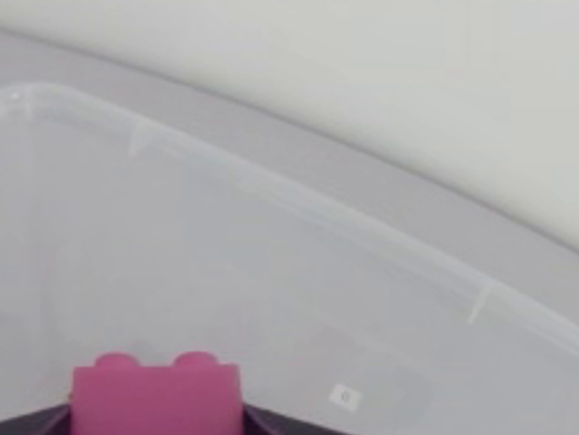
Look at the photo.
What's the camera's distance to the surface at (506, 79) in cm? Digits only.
47.0

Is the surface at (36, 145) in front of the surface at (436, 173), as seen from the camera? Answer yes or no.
yes

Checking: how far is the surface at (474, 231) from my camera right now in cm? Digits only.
50.0

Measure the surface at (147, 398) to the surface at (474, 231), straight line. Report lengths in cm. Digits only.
44.9

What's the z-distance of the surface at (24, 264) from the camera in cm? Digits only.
26.2

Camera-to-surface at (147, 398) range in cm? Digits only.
9.5

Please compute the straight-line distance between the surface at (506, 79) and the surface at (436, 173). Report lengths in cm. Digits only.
12.2

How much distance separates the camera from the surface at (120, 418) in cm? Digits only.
9.3

